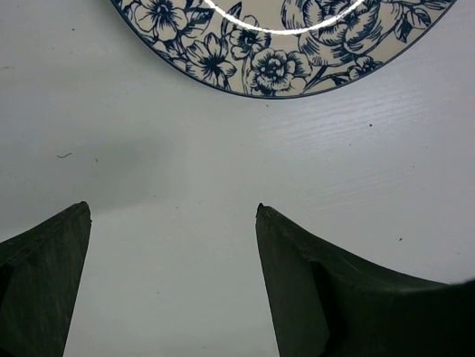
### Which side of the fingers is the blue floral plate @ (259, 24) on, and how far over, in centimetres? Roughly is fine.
The lateral offset of the blue floral plate @ (259, 24) from the gripper fingertips is 5 cm right.

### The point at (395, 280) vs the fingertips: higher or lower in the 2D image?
In the 2D image, the point at (395, 280) appears lower than the fingertips.

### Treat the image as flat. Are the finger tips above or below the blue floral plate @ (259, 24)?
In the image, the finger tips are below the blue floral plate @ (259, 24).

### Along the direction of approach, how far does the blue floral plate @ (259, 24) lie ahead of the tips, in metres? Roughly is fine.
Along the tool axis, the blue floral plate @ (259, 24) sits beyond the tool tip by 0.11 m.

